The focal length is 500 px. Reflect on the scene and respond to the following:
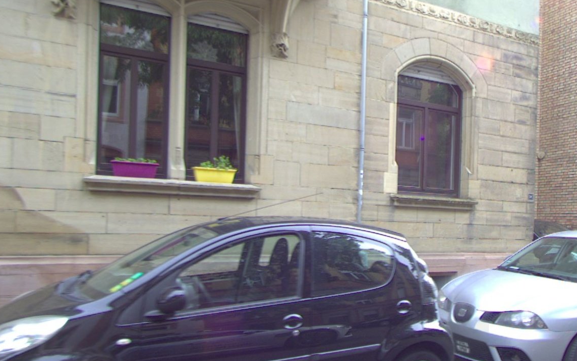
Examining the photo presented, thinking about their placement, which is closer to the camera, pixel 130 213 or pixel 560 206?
pixel 130 213

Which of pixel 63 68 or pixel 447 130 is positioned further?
pixel 447 130

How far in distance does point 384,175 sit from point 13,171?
463 centimetres

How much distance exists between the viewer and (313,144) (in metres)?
6.70

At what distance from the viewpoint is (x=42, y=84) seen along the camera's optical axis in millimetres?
5504

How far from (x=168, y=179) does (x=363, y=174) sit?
2.80 meters

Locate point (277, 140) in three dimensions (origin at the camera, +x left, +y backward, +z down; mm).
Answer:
(126, -6438, -476)

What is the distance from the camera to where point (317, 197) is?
6709 millimetres

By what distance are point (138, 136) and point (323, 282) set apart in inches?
282

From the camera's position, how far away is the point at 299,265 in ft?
10.9

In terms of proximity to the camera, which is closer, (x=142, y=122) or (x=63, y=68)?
(x=63, y=68)

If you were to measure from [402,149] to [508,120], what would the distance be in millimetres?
3141

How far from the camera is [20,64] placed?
547 cm

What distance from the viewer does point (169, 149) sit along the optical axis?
604cm

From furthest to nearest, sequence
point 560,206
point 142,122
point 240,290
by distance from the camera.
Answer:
point 560,206 → point 142,122 → point 240,290

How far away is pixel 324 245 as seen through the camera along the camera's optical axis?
475 cm

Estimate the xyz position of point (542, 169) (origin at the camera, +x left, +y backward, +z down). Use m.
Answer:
(-7.70, -14.63, -0.33)

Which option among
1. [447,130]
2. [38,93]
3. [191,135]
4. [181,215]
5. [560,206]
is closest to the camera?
[38,93]

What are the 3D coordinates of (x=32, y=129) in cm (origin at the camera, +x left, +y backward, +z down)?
(261, -546, -49)

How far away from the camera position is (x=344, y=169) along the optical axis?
22.5ft

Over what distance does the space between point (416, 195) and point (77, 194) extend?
4.55 meters

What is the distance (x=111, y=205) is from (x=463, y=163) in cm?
539

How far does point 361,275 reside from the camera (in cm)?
394
